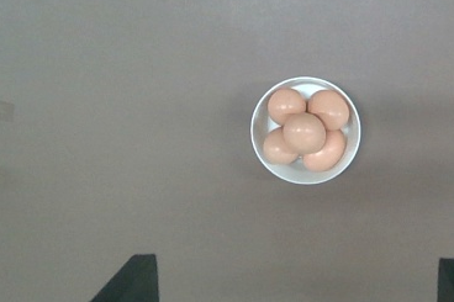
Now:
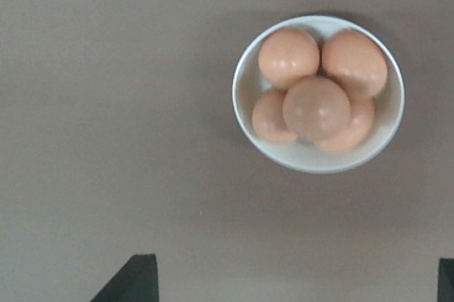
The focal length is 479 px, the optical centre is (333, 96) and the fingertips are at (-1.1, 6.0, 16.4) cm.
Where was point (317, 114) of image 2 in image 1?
[304, 132]
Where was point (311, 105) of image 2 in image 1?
[300, 126]
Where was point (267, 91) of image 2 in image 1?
[272, 130]
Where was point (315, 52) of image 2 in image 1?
[303, 102]
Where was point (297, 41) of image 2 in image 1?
[292, 94]
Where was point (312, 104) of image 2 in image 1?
[301, 125]
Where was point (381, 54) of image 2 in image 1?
[345, 101]
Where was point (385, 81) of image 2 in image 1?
[348, 118]
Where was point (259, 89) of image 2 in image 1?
[268, 129]
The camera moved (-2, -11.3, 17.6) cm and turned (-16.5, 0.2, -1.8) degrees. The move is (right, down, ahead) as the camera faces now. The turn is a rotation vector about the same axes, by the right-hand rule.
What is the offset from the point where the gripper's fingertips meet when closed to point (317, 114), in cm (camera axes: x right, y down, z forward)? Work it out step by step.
In image 1: (304, 132)
Lens distortion: small
With the camera's turn undone = (304, 132) rotated by (16.5, -0.2, 1.8) degrees = (303, -9)
Parallax in y = -9 - 114 = -123 px
Pixels from centre = -9 - 96 = -105 px
Depth = (focal length · move down - pixels from centre · move ahead) / parallax = (479 · (-11.3) - (-105) · 17.6) / (-123) = (-5412.7 - (-1848)) / (-123) = -3564.7 / (-123) = 29.0 cm
Right of the camera = (x - centre x) · depth / focal length = (317 - 333) · 29.0 / 479 = -1.0 cm
Down from the camera = (y - centre y) · depth / focal length = (114 - 96) · 29.0 / 479 = 1.1 cm
From the fingertips = (right, down, depth) - fingertips = (-1.0, 1.1, 29.0) - (-1.1, 6.0, 16.4) = (0.1, -4.9, 12.6) cm
Between the fingers? no
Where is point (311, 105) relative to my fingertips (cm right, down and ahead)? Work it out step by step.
In image 1: (300, 126)
Lens distortion: small
With the camera's turn undone = (300, 126) rotated by (16.5, -0.2, 1.8) degrees = (299, -15)
Parallax in y = -15 - 105 = -120 px
Pixels from centre = -15 - 96 = -111 px
Depth = (focal length · move down - pixels from centre · move ahead) / parallax = (479 · (-11.3) - (-111) · 17.6) / (-120) = (-5412.7 - (-1953.6)) / (-120) = -3459.1 / (-120) = 28.8 cm
Right of the camera = (x - centre x) · depth / focal length = (311 - 333) · 28.8 / 479 = -1.3 cm
Down from the camera = (y - centre y) · depth / focal length = (105 - 96) · 28.8 / 479 = 0.5 cm
From the fingertips = (right, down, depth) - fingertips = (-1.3, 0.5, 28.8) - (-1.1, 6.0, 16.4) = (-0.2, -5.5, 12.4) cm
Between the fingers? no
